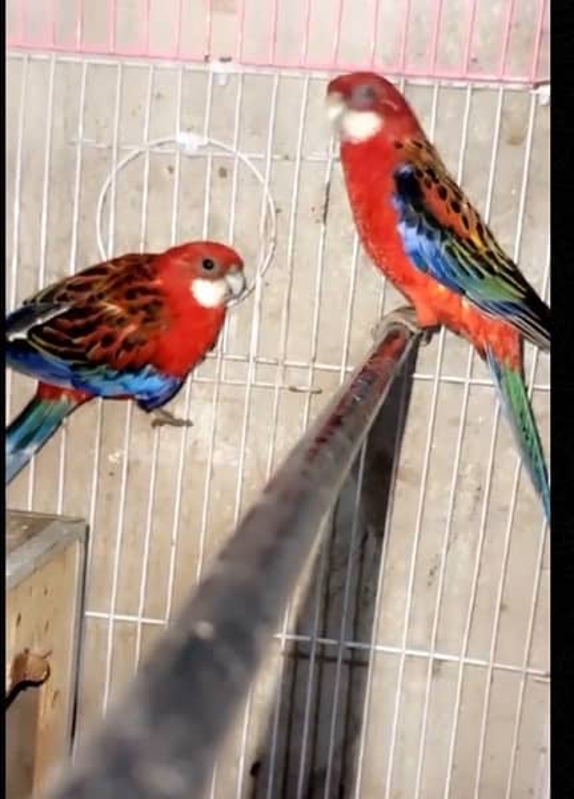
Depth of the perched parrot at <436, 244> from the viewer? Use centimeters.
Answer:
Close to 88.6 cm.
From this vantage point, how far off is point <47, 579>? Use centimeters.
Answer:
Approximately 90.9 cm.
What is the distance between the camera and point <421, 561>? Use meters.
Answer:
It's about 0.936 m away.
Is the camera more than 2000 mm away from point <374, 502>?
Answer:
Nope
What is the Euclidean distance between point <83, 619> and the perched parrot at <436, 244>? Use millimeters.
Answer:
297 mm
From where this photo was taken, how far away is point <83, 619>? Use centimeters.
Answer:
Around 96.5 cm.
